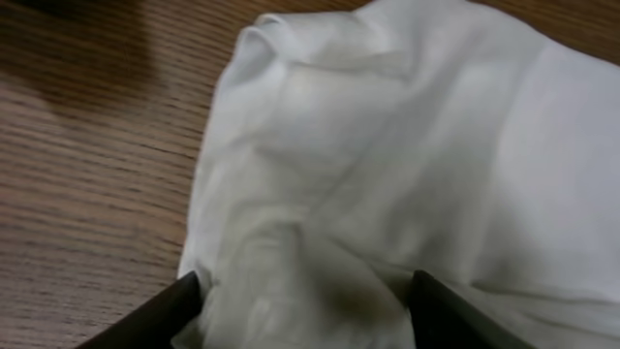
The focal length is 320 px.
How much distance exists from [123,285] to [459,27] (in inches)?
5.31

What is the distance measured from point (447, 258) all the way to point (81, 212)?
116mm

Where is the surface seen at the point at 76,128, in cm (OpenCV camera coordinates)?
(-7.0, -1.4, 9.3)

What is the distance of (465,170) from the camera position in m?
0.104

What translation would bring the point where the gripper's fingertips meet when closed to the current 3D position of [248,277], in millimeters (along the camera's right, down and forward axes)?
(-16, -5, -8)

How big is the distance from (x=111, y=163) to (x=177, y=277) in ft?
0.134

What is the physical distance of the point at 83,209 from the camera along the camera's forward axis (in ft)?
0.311

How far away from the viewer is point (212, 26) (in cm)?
9.6

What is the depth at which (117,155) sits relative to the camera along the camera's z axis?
0.312ft

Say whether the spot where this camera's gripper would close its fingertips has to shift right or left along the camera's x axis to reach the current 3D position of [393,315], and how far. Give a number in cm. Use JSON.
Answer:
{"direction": "right", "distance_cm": 2.5}

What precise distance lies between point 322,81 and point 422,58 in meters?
0.034

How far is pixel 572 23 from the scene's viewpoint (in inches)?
4.49

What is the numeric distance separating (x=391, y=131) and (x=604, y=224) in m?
0.088

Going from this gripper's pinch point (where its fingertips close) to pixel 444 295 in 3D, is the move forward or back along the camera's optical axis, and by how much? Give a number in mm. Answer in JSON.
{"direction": "back", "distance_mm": 20}

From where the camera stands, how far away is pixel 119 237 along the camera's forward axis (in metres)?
0.097

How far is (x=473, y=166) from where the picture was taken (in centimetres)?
10.4

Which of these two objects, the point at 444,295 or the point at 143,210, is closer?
the point at 444,295

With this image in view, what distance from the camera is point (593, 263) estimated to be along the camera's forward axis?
0.367 ft

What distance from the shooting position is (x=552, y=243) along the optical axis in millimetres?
110

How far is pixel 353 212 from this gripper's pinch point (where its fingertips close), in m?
0.026

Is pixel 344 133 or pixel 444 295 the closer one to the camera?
pixel 444 295

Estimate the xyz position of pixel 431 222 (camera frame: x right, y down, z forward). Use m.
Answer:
(0.039, 0.015, 0.102)

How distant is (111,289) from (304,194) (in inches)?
2.65

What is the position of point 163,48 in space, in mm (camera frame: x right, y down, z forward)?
(-45, -38, 95)
